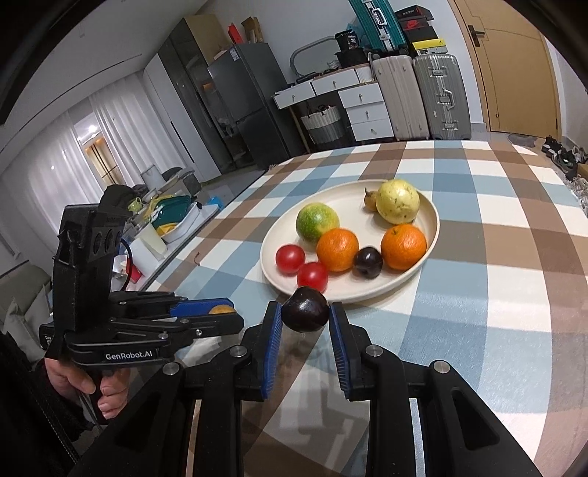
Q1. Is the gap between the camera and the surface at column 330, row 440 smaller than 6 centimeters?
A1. no

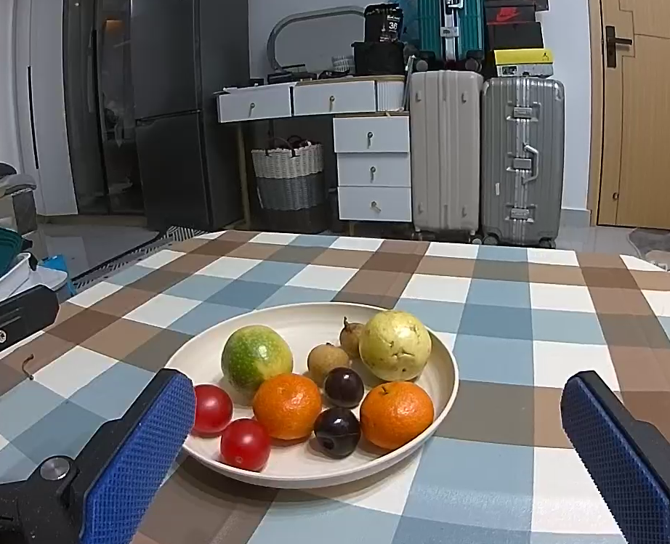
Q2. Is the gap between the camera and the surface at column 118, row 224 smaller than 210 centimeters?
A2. no

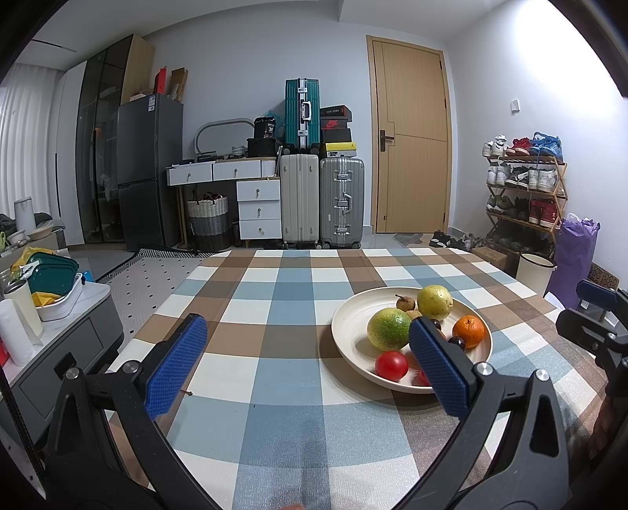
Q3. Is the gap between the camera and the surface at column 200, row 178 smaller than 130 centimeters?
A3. no

